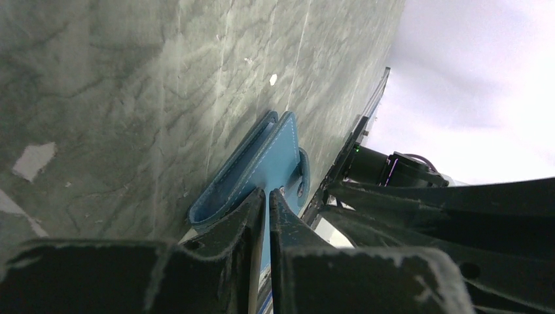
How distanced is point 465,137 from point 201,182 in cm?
71.6

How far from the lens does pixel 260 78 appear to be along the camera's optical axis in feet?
0.456

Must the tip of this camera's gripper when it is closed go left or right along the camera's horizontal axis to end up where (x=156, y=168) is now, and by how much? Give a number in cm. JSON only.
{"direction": "left", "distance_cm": 3.6}

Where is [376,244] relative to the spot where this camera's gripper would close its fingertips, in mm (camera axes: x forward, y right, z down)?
(19, 66, 34)

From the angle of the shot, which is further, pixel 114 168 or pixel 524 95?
pixel 524 95

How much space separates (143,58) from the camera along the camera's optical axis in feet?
0.255

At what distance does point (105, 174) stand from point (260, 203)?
6.6 centimetres

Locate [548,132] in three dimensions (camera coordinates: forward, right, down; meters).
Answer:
(0.566, 0.551, -0.053)

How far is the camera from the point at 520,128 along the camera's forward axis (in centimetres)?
58.6

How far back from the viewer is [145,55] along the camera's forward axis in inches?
3.07

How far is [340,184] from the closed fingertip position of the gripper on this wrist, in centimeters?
5.8

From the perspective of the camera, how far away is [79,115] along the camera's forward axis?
6.8cm

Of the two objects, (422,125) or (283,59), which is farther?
(422,125)

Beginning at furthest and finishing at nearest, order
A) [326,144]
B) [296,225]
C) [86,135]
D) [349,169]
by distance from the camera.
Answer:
[349,169] → [326,144] → [296,225] → [86,135]

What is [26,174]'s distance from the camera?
0.062 meters

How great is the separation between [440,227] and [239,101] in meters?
0.137

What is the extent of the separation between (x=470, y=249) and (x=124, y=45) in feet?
0.559

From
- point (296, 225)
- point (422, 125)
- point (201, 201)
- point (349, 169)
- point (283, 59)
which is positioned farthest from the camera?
point (422, 125)

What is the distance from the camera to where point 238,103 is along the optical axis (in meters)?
0.130

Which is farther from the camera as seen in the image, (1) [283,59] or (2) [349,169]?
(2) [349,169]

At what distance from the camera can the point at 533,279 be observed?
0.123m

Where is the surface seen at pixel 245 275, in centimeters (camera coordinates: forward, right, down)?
(8.6, -0.9, 3.5)

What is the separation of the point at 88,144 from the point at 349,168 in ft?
1.425

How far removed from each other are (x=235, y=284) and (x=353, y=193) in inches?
5.06

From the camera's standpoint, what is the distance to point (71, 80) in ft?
0.208

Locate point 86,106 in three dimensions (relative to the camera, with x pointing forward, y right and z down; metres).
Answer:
(0.069, -0.047, -0.013)

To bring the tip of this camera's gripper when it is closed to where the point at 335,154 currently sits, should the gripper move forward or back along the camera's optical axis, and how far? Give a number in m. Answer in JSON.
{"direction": "forward", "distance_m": 0.264}
